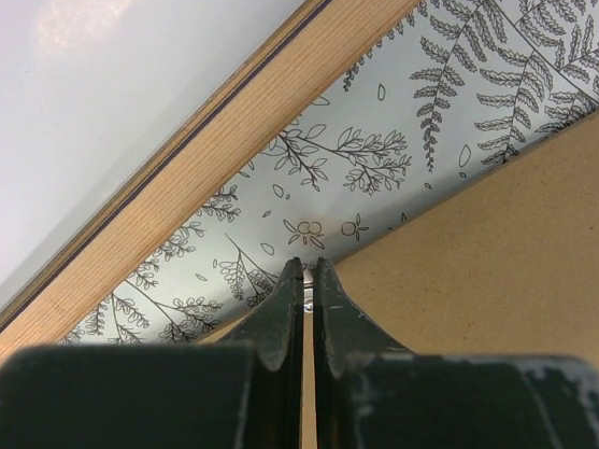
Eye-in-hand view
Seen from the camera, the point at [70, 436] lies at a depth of 3.1 centimetres.
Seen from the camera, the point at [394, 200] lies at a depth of 15.2 centimetres.
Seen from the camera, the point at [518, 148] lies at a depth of 14.7 centimetres.
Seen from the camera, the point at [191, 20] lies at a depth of 11.5 centimetres.
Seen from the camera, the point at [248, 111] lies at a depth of 11.2 centimetres.
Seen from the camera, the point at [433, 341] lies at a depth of 17.2 centimetres.
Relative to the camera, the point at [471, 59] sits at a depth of 13.0 centimetres.
